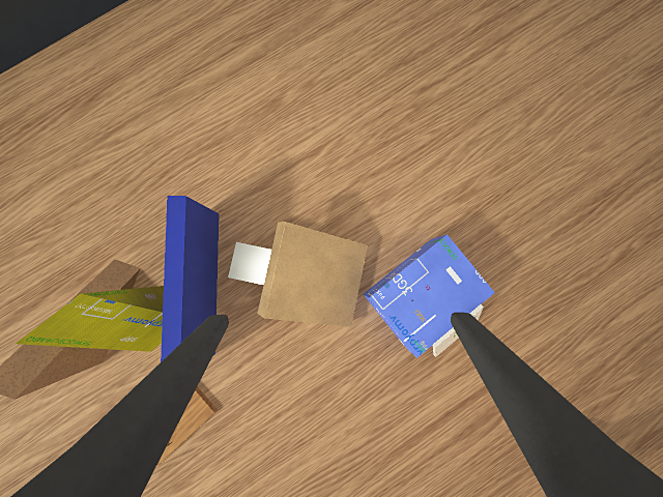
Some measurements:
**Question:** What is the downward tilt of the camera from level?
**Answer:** 86 deg

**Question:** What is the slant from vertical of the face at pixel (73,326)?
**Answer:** 21 deg

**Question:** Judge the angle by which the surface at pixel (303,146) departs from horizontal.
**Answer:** 0 deg

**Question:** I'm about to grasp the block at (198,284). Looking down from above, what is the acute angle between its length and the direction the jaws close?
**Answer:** 89 deg

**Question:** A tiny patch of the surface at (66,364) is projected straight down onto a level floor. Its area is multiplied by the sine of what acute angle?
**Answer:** 0 deg

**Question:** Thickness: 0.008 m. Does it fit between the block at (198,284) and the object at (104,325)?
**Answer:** yes

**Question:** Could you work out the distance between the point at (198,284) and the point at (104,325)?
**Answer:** 0.107 m

